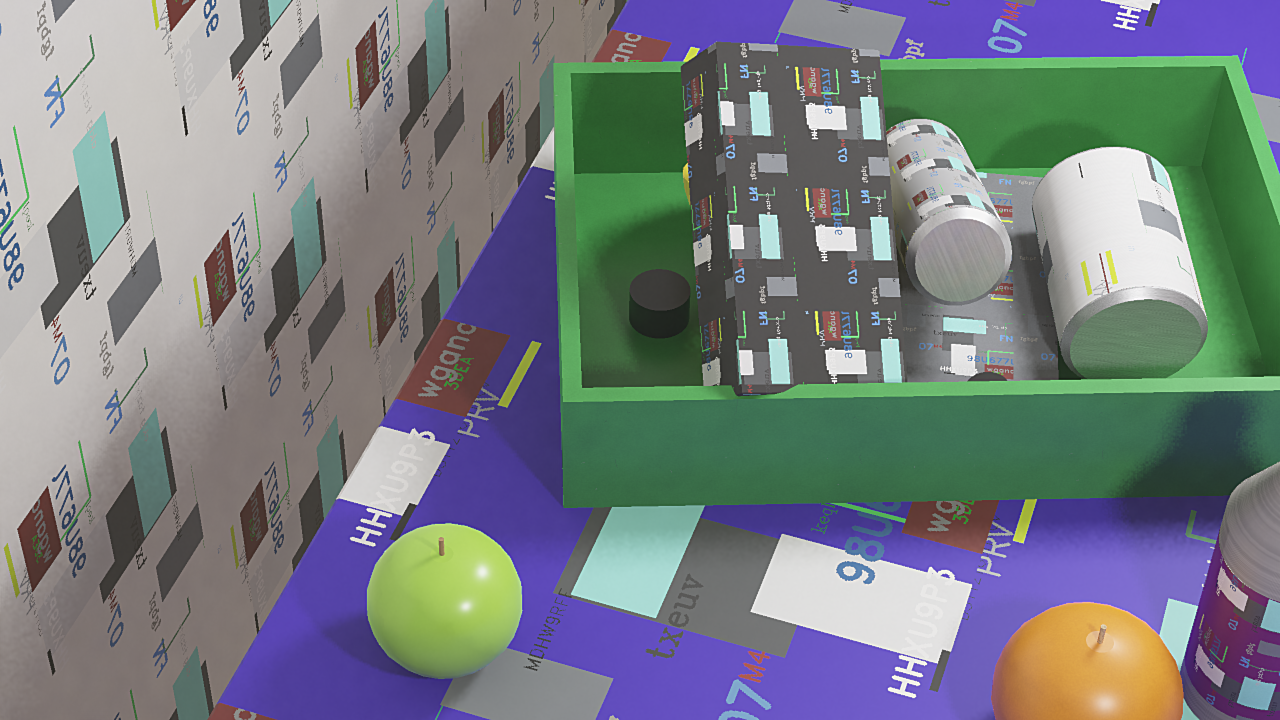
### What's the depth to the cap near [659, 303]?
The cap near [659, 303] sits about 1.28 m away.

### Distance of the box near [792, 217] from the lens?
I'd estimate 1.18 m.

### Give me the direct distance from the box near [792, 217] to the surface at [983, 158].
That's roughly 0.25 m.

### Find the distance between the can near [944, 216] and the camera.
Maybe 1.19 m.

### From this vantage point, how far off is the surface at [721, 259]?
1.17 m or so.

